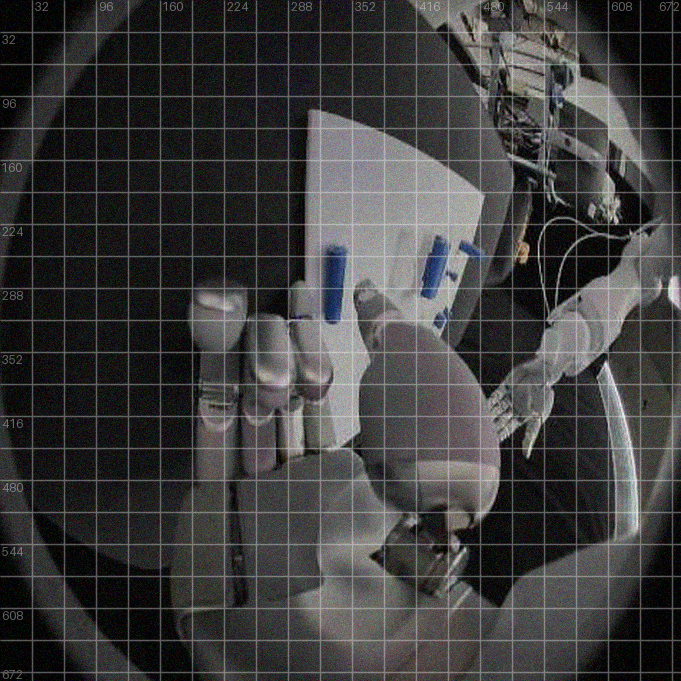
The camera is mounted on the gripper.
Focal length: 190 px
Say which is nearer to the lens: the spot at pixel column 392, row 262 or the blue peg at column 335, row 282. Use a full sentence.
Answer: Depth-wise, of the spot at pixel column 392, row 262 and the blue peg at column 335, row 282, the nearer is the blue peg at column 335, row 282.
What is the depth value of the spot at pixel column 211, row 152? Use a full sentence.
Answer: From where the picture was taken, the spot at pixel column 211, row 152 is about 68 mm away.
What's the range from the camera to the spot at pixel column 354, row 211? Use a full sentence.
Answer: From the viewpoint of this photo, the spot at pixel column 354, row 211 is 135 mm away.
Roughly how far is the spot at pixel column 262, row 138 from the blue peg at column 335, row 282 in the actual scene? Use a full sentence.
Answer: The actual distance between the spot at pixel column 262, row 138 and the blue peg at column 335, row 282 is close to 89 mm.
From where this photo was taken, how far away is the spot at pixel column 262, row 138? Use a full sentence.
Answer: The distance from the camera to the spot at pixel column 262, row 138 comes out to 80 mm.
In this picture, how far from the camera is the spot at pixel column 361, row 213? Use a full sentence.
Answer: In camera coordinates, the spot at pixel column 361, row 213 has a depth of 139 mm.
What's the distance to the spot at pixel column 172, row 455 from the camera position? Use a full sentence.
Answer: The spot at pixel column 172, row 455 lies at roughly 127 mm from the camera.
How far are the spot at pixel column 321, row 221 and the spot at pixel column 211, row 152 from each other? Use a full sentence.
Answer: Taking depth into account, the spot at pixel column 321, row 221 and the spot at pixel column 211, row 152 are 78 mm apart.
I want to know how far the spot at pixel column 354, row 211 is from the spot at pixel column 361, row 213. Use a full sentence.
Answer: The real-world distance between the spot at pixel column 354, row 211 and the spot at pixel column 361, row 213 is approximately 8 mm.
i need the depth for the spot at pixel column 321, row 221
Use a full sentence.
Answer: The depth of the spot at pixel column 321, row 221 is 123 mm.
